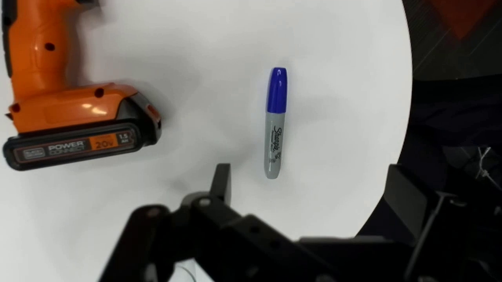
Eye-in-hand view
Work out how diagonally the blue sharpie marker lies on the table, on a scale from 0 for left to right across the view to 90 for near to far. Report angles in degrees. 88 degrees
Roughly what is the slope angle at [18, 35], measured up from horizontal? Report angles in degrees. 10 degrees
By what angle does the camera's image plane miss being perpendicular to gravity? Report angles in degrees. 23 degrees
